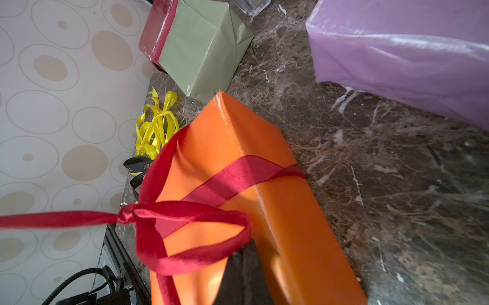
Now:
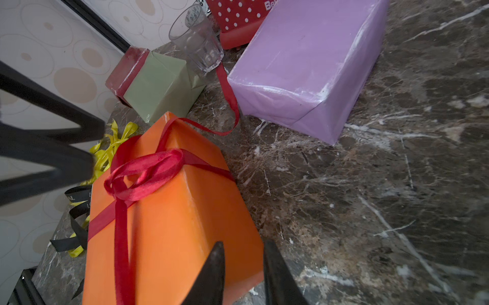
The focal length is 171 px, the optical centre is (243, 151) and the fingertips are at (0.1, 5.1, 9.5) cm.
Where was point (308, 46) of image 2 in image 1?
out of view
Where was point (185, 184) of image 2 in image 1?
[264, 217]
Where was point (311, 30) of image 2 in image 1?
out of view
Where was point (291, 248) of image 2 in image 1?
[401, 288]
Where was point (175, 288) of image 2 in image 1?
out of view
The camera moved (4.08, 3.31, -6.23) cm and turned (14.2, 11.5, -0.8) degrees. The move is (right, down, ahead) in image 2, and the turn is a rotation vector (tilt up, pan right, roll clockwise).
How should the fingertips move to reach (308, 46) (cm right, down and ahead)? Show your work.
Match in image 1: out of view, so can't triangulate
Estimated depth ~ 17.6 cm
Right of the camera ~ 6.7 cm
Down from the camera ~ -10.0 cm
Offset = (right, down, depth) - fingertips = (6.7, -10.0, 17.6) - (0.1, 5.1, 9.5) = (6.6, -15.1, 8.1) cm
Would the fingertips close on that exact spot? no
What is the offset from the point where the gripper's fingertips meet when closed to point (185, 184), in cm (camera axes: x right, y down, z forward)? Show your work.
Match in image 1: (264, 217)
Lens distortion: small
Corrected for the turn = (264, 217) rotated by (-14.2, -11.5, 0.8) degrees = (229, 272)
Disparity in y = 272 - 184 = 88 px
Pixels from centre = 272 - 151 = 121 px
Depth = (focal length * move down - pixels from centre * move ahead) / disparity = (171 * 3.31 - 121 * (-6.23)) / 88 = (566.01 - (-753.83)) / 88 = 1319.84 / 88 = 15.0 cm
Right of the camera ~ -5.0 cm
Down from the camera ~ 2.7 cm
Offset = (right, down, depth) - fingertips = (-5.0, 2.7, 15.0) - (0.1, 5.1, 9.5) = (-5.1, -2.4, 5.5) cm
Would the fingertips close on that exact spot? no
